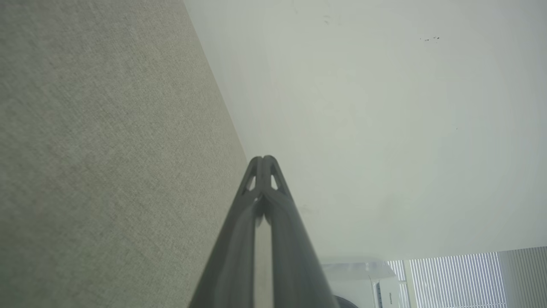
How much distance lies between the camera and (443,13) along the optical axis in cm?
47.3

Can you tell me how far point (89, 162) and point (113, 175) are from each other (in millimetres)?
19

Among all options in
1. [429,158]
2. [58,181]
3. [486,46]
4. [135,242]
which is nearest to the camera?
[58,181]

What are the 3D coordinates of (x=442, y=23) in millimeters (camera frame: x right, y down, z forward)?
(408, -294, 485)

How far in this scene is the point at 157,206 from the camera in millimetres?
190

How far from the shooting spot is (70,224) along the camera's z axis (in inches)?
4.83

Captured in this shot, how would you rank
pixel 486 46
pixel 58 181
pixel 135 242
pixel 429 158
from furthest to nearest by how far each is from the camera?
pixel 429 158, pixel 486 46, pixel 135 242, pixel 58 181

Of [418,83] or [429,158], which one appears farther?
[429,158]

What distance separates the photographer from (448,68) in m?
0.547

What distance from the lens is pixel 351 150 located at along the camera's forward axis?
719 mm

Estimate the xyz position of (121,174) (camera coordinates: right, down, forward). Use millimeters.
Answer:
(-118, 23, 160)

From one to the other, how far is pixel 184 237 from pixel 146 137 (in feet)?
0.364

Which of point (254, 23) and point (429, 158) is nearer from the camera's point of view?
point (254, 23)

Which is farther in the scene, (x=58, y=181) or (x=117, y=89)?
(x=117, y=89)

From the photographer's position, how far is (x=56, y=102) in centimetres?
12.3

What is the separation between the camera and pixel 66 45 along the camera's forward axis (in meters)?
0.132

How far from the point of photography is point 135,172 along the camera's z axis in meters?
0.172

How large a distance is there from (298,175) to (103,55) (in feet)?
2.310

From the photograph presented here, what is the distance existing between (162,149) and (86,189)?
7.8cm

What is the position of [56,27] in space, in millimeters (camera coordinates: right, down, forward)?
(-141, -76, 127)

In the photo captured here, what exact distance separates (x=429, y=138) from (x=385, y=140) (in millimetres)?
140

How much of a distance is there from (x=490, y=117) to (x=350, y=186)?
48.2 cm

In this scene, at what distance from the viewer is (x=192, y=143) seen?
10.06 inches
